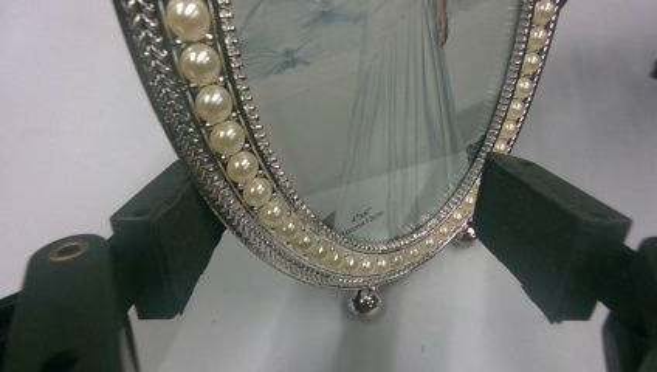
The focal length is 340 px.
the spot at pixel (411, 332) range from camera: 0.132 m
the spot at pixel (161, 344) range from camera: 0.125 m
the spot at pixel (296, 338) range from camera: 0.129 m
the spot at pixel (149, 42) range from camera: 0.057 m
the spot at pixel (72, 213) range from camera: 0.154 m
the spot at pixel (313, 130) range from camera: 0.081 m
